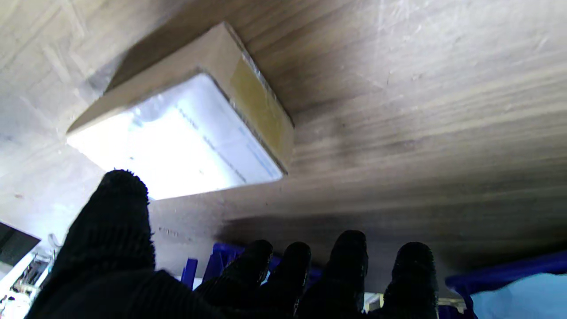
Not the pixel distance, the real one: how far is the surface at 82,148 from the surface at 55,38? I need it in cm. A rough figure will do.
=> 7
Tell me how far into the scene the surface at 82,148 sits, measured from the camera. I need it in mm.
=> 160
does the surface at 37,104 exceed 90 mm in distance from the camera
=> Yes
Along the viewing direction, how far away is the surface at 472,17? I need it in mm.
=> 105
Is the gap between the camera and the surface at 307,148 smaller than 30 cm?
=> Yes
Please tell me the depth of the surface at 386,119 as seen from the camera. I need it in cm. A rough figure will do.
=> 15
